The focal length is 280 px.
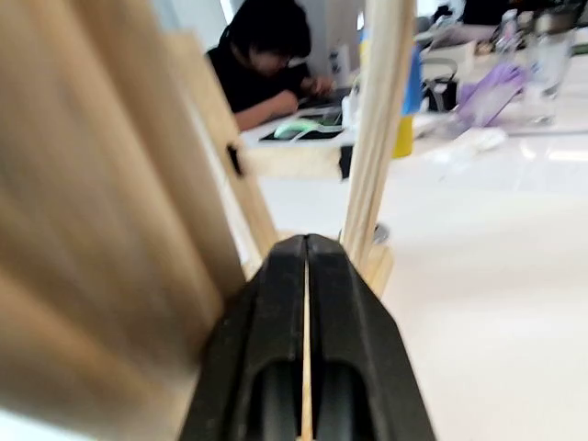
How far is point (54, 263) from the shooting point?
6.9 centimetres

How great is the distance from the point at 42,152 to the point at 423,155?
0.510m

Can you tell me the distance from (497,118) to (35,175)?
24.61 inches

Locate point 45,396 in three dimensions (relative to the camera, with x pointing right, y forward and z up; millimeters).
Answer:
(-59, 64, -38)

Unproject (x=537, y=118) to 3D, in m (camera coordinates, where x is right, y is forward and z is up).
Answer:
(0.422, 0.486, 0.205)

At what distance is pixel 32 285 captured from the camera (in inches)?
2.58

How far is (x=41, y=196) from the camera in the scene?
0.217ft

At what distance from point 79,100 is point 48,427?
0.081 metres

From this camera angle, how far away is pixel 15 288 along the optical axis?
0.063 metres

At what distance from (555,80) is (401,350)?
24.29 inches

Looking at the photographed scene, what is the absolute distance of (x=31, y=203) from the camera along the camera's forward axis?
0.212 feet

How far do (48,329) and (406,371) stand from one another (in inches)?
3.25

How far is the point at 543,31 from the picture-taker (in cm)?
43.3

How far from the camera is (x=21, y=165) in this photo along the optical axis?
6.2 centimetres

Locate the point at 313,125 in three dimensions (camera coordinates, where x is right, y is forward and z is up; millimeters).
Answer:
(45, 770, 301)

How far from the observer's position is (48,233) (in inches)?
2.66

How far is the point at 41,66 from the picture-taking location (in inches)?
2.45
